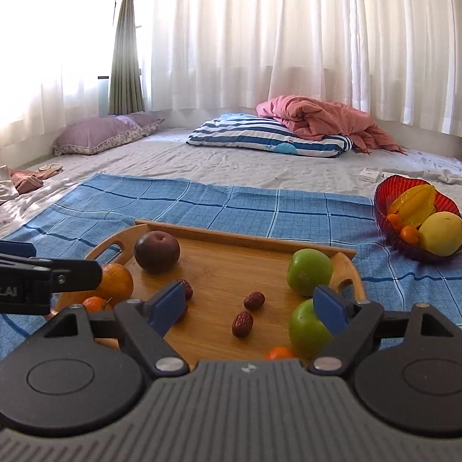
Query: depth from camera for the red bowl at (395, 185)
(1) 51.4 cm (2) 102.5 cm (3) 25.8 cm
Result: 1
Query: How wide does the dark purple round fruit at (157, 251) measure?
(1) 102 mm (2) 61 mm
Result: 2
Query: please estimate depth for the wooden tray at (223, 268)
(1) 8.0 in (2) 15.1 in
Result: 2
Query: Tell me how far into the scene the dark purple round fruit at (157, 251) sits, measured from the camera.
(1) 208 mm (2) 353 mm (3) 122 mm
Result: 2
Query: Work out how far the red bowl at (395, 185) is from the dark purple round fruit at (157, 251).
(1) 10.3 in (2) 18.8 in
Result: 2
